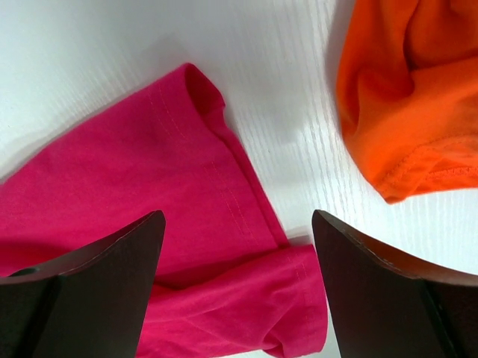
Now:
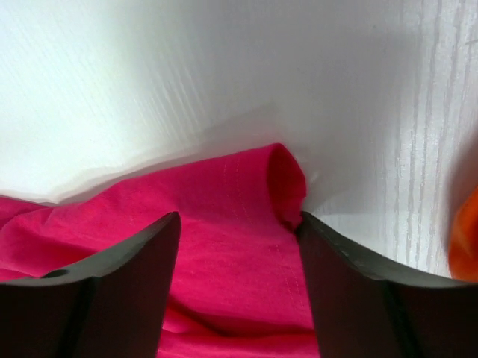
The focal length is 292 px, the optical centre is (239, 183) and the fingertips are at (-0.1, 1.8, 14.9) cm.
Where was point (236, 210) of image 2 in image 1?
[166, 129]
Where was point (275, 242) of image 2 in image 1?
[209, 157]
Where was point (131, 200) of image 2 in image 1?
[63, 157]
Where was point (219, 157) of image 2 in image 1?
[141, 89]
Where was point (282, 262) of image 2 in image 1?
[221, 183]
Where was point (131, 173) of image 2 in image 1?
[59, 134]
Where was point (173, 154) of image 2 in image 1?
[98, 101]
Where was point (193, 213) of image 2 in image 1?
[129, 150]
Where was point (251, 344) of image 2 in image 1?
[207, 285]
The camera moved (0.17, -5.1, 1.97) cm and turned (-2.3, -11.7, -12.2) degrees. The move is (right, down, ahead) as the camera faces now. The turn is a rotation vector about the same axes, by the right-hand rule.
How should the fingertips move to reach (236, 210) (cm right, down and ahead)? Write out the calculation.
Same point in image 1: (166, 129)
Lens distortion: small
With the camera's turn undone = (166, 129) rotated by (2.3, 11.7, 12.2) degrees = (240, 111)
Shift in y = 111 − 210 = -99 px
Pixels from centre = 111 − 183 = -72 px
Depth = (focal length × move down − pixels from centre × move ahead) ÷ shift = (292 × (-5.1) − (-72) × 1.97) ÷ (-99) = (-1489.2 − (-141.84)) ÷ (-99) = -1347.36 ÷ (-99) = 13.6 cm
Right of the camera = (x − centre x) × depth ÷ focal length = (236 − 239) × 13.6 ÷ 292 = -0.1 cm
Down from the camera = (y − centre y) × depth ÷ focal length = (210 − 183) × 13.6 ÷ 292 = 1.3 cm
From the fingertips = (right, down, depth) − fingertips = (-0.1, 1.3, 13.6) − (-0.1, 1.8, 14.9) = (0.0, -0.5, -1.3) cm
If I closed now, would that point be between the fingertips? maybe
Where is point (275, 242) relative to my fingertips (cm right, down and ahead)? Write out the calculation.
Same point in image 1: (209, 157)
Lens distortion: small
With the camera's turn undone = (209, 157) rotated by (2.3, 11.7, 12.2) degrees = (276, 146)
Shift in y = 146 − 242 = -96 px
Pixels from centre = 146 − 183 = -37 px
Depth = (focal length × move down − pixels from centre × move ahead) ÷ shift = (292 × (-5.1) − (-37) × 1.97) ÷ (-96) = (-1489.2 − (-72.89)) ÷ (-96) = -1416.31 ÷ (-96) = 14.8 cm
Right of the camera = (x − centre x) × depth ÷ focal length = (275 − 239) × 14.8 ÷ 292 = 1.8 cm
Down from the camera = (y − centre y) × depth ÷ focal length = (242 − 183) × 14.8 ÷ 292 = 3.0 cm
From the fingertips = (right, down, depth) − fingertips = (1.8, 3.0, 14.8) − (-0.1, 1.8, 14.9) = (1.9, 1.2, -0.1) cm
If I closed now, would that point be between the fingertips? yes
